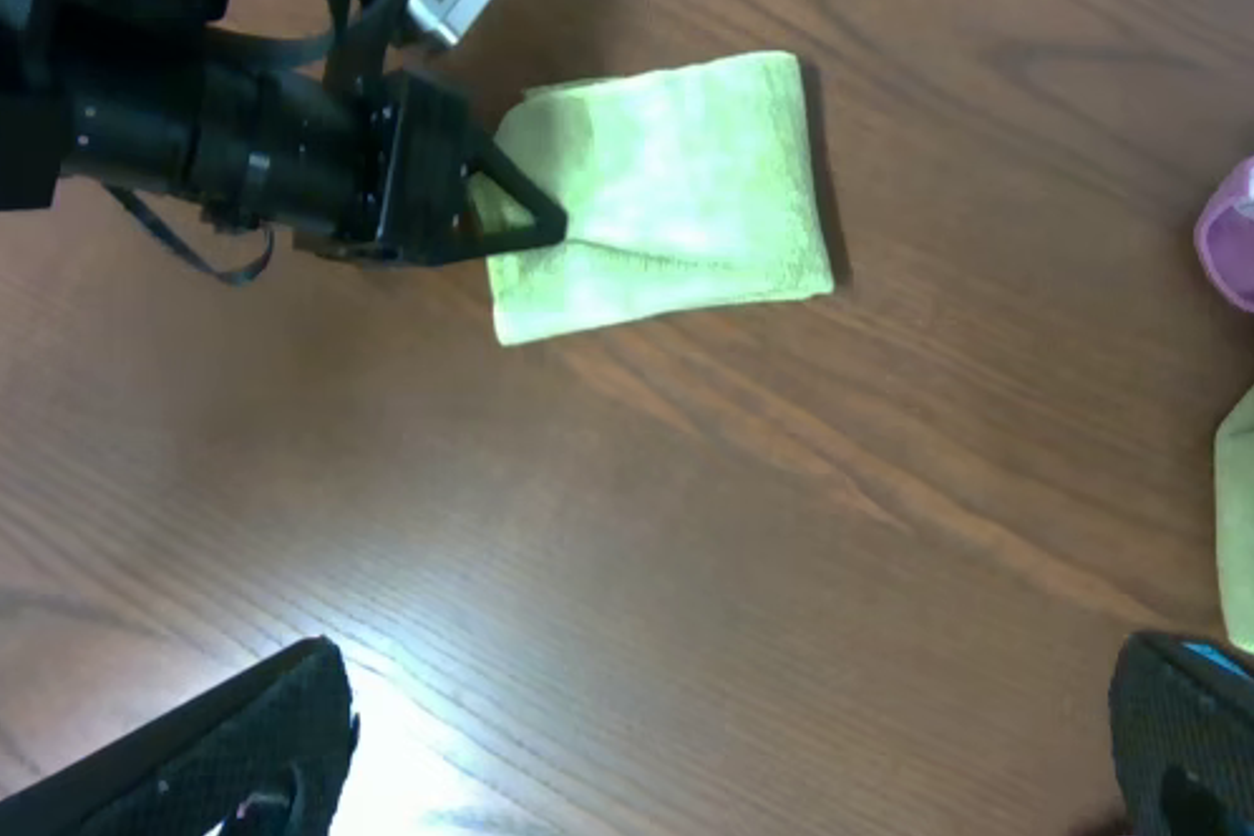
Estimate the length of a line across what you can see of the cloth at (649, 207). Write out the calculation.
True size ~ 11.5 cm
Endpoints: (629, 78), (666, 312)
Size in pixels = sqrt((666 - 629)**2 + (312 - 78)**2) = 237 px
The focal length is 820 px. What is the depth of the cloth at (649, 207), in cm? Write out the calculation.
Depth = focal length * true size / size in pixels = 820 * 11.5 / 237 = 39.8 cm
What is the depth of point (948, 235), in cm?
40.2
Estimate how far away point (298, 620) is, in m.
0.361
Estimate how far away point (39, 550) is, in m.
0.365
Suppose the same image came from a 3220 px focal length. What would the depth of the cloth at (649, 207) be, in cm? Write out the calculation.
Depth = focal length * true size / size in pixels = 3220 * 11.5 / 237 = 156.2 cm
